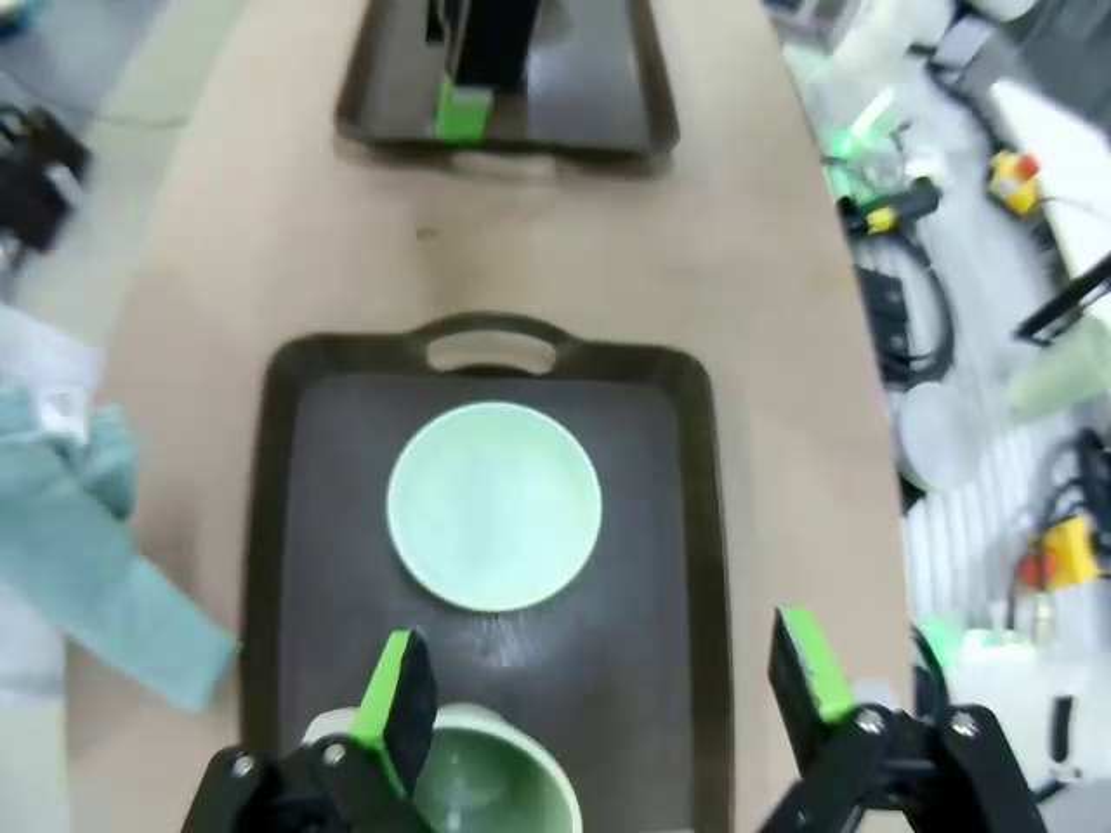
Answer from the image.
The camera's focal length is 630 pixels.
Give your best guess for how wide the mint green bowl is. It's about 114 mm across.
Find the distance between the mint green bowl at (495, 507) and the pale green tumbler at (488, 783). About 165 mm, straight-line.
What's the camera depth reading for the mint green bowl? Estimated at 336 mm.
